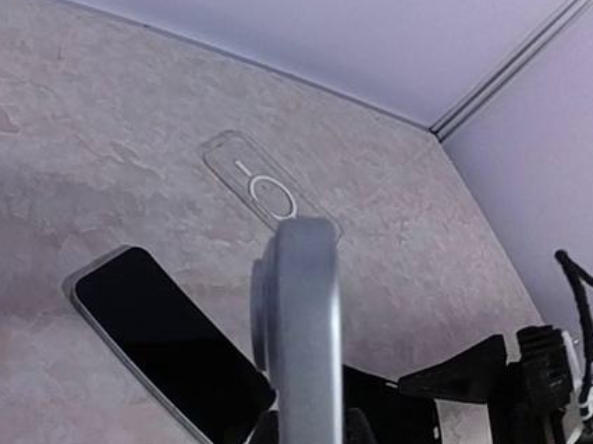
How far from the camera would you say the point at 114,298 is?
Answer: 11.8 in
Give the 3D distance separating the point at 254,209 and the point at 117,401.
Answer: 9.1 in
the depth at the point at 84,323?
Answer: 11.1 in
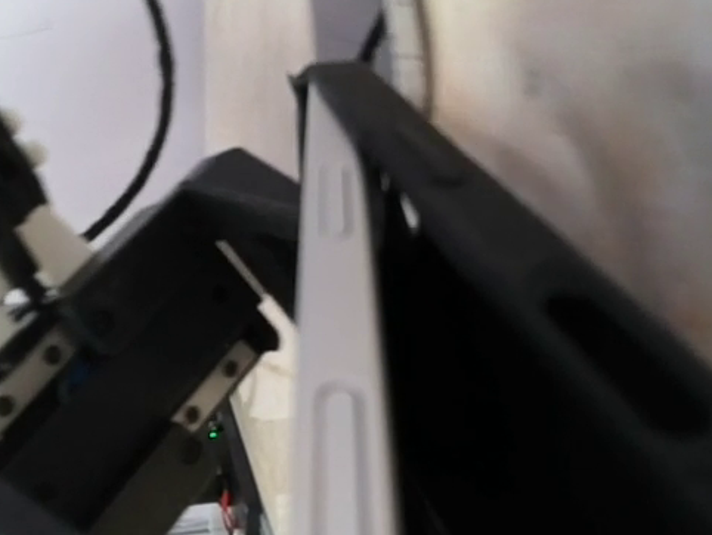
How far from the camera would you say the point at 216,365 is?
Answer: 8.9 in
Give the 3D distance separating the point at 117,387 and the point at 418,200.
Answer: 5.8 in
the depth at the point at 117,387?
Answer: 8.0 in
